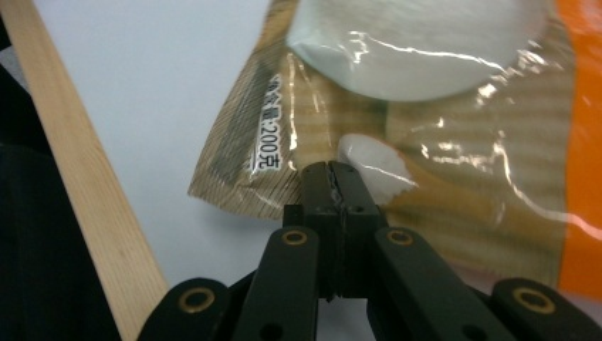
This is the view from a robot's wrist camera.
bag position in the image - x=455, y=142
